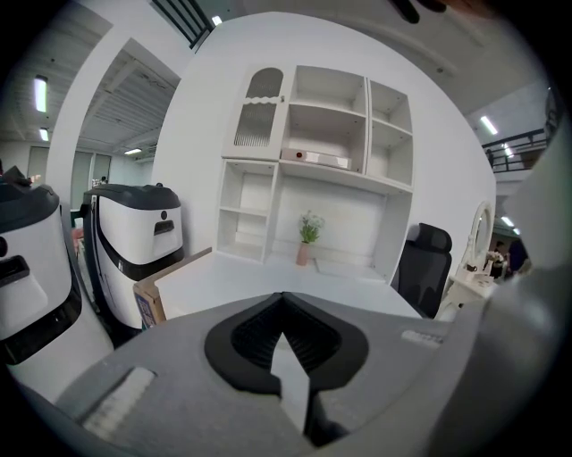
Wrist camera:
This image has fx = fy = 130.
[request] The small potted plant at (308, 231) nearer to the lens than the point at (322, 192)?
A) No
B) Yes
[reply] B
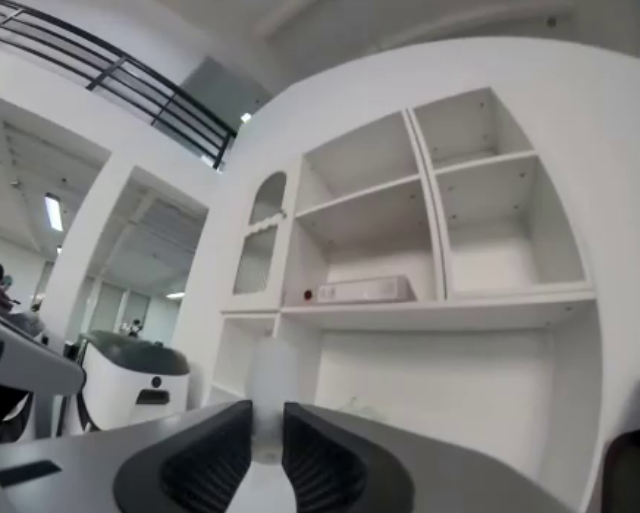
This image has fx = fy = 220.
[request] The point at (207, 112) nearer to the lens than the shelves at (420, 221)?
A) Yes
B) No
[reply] B
